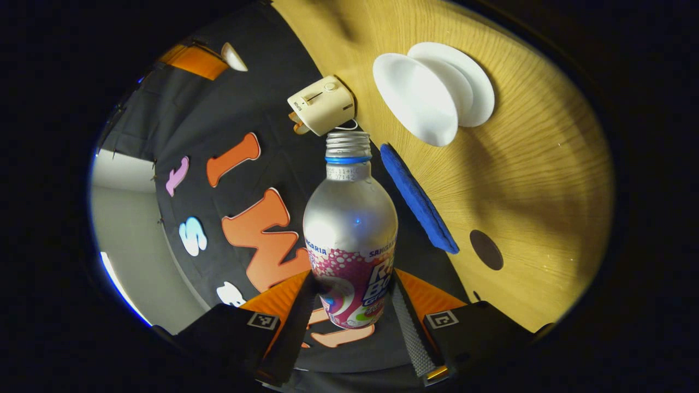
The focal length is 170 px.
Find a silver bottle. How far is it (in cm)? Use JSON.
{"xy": [350, 219], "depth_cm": 8.1}
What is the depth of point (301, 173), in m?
0.59
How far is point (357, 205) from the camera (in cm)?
8.3
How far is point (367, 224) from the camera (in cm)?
8.2
